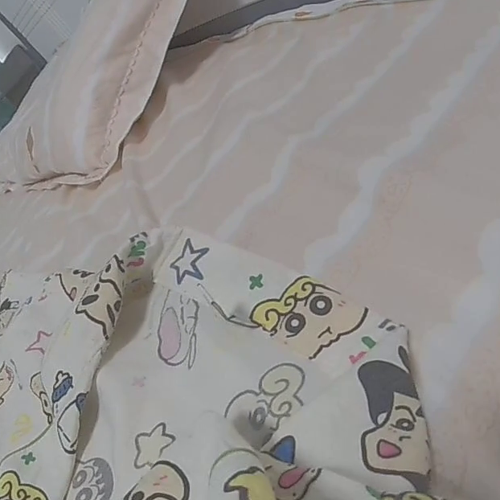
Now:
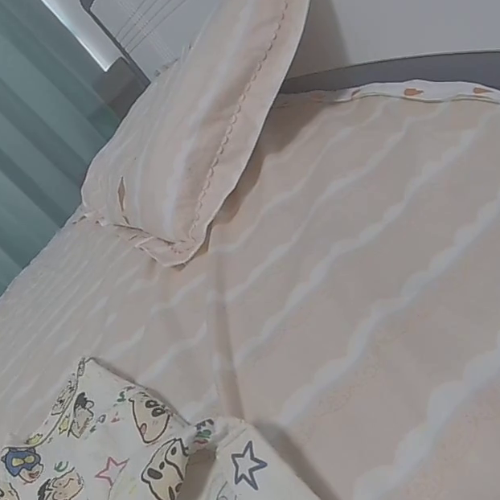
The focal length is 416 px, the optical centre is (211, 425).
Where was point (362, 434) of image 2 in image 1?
[301, 220]
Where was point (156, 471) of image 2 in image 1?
[91, 296]
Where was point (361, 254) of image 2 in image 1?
[271, 117]
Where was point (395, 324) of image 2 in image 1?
[313, 146]
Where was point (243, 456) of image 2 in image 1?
[182, 256]
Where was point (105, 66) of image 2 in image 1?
[2, 57]
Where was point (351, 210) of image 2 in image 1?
[257, 95]
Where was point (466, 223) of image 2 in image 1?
[364, 75]
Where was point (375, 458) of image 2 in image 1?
[319, 231]
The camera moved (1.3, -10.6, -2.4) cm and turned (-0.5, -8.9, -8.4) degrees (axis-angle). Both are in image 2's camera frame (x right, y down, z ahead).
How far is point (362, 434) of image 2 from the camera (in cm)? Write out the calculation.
Match in image 1: (301, 220)
Lens distortion: too large to triangulate
Depth ≈ 22.0 cm
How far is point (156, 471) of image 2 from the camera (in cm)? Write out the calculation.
Match in image 1: (91, 296)
Lens distortion: too large to triangulate
Depth ≈ 24.8 cm
